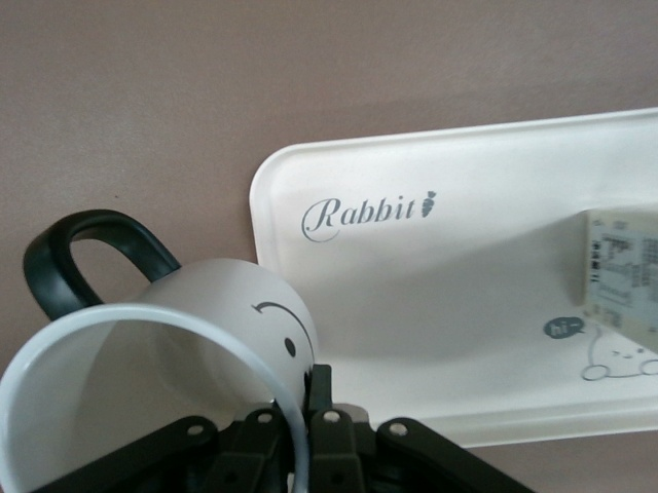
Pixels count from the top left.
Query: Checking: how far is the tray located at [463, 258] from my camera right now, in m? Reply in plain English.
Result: Looking through the camera, the tray located at [463, 258] is about 0.264 m away.
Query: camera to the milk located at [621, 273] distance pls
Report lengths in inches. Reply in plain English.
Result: The milk located at [621, 273] is at a depth of 8.6 in.
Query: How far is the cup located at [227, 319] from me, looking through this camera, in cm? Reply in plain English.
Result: The z-distance from the camera to the cup located at [227, 319] is 11.8 cm.
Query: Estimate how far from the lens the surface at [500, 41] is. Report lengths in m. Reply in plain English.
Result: Relative to the camera, the surface at [500, 41] sits at a depth of 0.236 m.
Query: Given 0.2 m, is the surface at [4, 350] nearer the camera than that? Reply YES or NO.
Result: NO
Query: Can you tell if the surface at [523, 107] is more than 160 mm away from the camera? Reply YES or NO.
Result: YES
